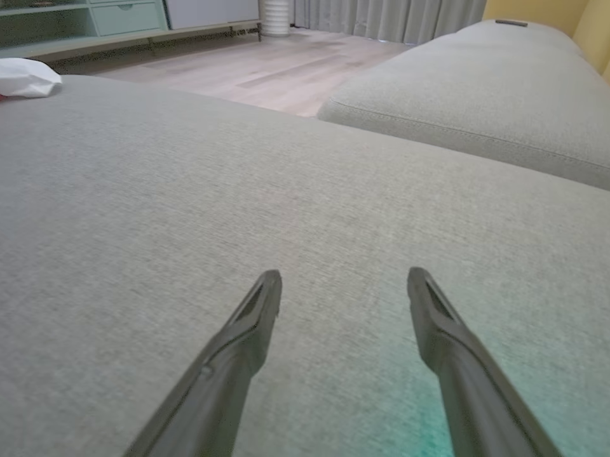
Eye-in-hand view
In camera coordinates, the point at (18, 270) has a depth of 14.9 centimeters.
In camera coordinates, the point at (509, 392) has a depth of 5.5 centimeters.
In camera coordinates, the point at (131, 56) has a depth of 228.4 centimeters.
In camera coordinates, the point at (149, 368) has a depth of 10.9 centimeters.
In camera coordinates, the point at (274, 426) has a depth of 9.2 centimeters.
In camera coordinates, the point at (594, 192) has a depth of 22.7 centimeters.
